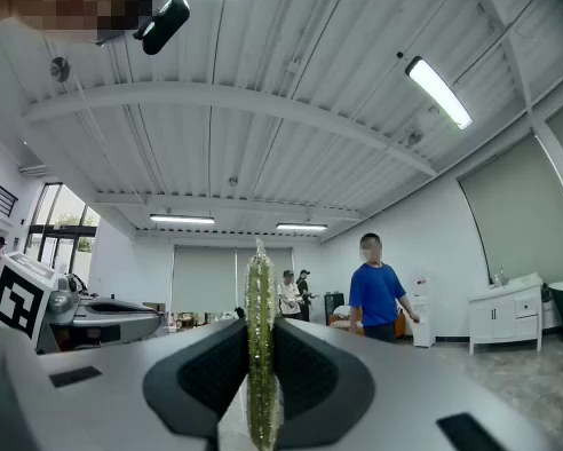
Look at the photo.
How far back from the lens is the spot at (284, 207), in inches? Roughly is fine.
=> about 134 in
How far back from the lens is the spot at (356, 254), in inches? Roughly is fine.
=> about 170 in
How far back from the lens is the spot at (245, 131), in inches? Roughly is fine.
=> about 70 in
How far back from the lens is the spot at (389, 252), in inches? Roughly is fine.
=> about 136 in
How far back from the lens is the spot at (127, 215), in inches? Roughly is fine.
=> about 123 in
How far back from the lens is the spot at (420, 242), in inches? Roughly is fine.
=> about 112 in
